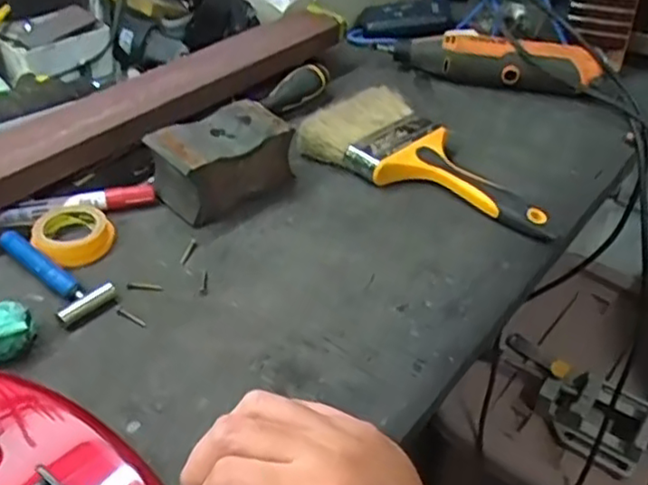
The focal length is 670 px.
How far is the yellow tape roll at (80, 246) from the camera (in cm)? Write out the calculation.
Edge pixels: (30, 236), (116, 236)
True size ≈ 6.4 cm
Size in the image = 116 − 30 = 86 px
Depth = focal length × true size / size in the image = 670 × 6.4 / 86 = 49.9 cm
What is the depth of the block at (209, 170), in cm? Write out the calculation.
Edge pixels: (154, 186), (294, 134)
True size ≈ 12.2 cm
Size in the image = √((294 − 154)² + (186 − 134)²) = 149 px
Depth = focal length × true size / size in the image = 670 × 12.2 / 149 = 54.9 cm
